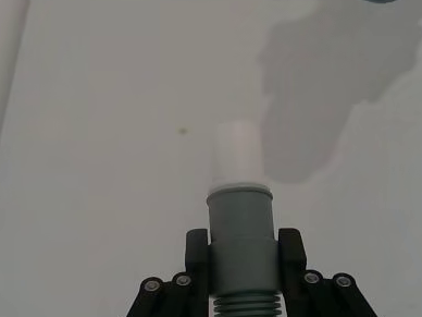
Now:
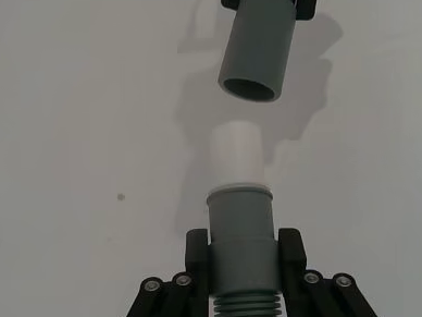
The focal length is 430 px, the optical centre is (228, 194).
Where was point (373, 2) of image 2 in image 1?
out of view
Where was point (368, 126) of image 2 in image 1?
out of view
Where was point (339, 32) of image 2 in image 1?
out of view
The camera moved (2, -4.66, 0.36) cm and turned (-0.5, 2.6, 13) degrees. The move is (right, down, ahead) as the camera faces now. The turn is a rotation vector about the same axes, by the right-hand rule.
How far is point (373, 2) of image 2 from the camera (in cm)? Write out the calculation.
Match in image 1: out of view, so can't triangulate
Depth by eye ≈ 28.1 cm
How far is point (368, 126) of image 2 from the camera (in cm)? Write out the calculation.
Match in image 1: out of view, so can't triangulate
Depth by eye ≈ 24.9 cm
